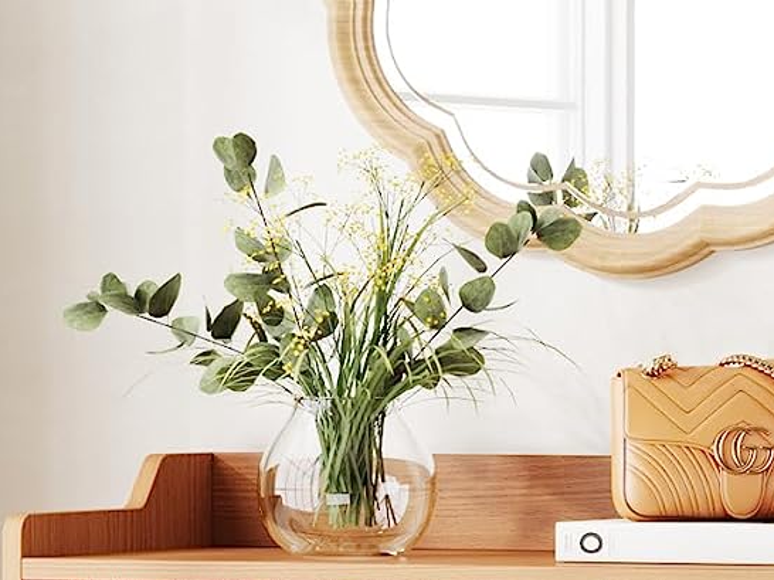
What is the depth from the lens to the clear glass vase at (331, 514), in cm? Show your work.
Opposite edges: (258, 482), (434, 482)
True size parallel to the image plane ≈ 15.9 cm
Size in pixels = 434 − 258 = 176 px
Focal length ≈ 5920 px
Depth = focal length × true size / size in pixels = 5920 × 15.9 / 176 = 534.8 cm
